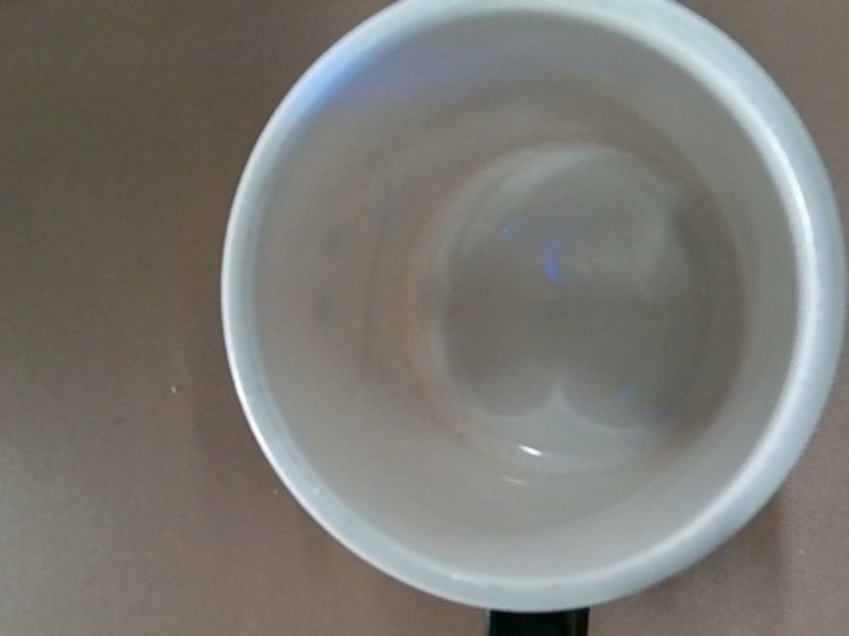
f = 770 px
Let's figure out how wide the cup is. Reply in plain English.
Close to 3.8 in.
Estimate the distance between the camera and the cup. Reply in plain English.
Depth: 7.9 in.
